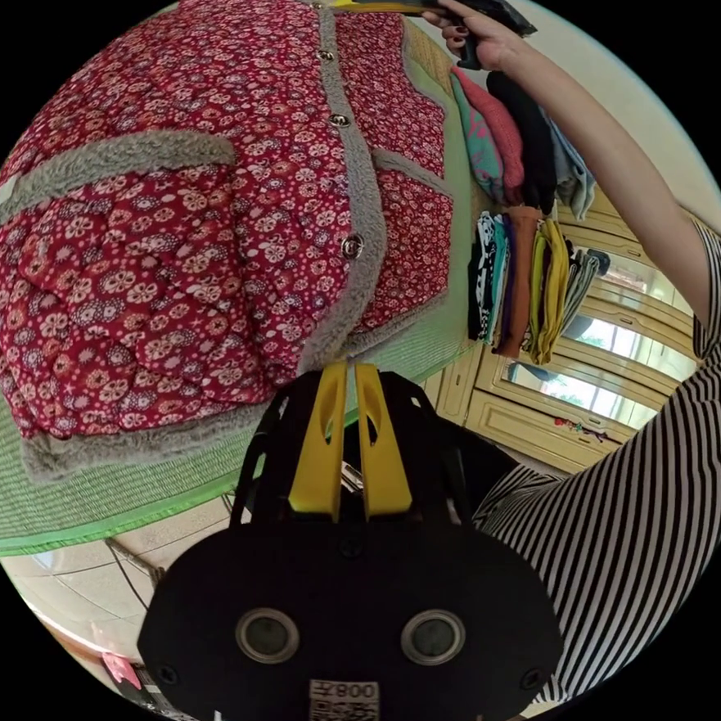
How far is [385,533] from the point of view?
47 millimetres

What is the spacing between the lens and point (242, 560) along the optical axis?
0.038 metres

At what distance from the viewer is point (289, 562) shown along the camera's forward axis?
0.039m

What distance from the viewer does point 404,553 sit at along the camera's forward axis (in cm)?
4.3

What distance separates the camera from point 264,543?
43 millimetres

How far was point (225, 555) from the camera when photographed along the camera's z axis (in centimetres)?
3.8

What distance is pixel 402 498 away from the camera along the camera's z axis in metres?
0.062

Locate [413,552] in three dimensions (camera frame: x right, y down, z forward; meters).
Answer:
(0.013, 0.046, 0.043)

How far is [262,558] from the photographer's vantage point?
1.55 inches

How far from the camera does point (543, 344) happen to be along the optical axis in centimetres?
41.3
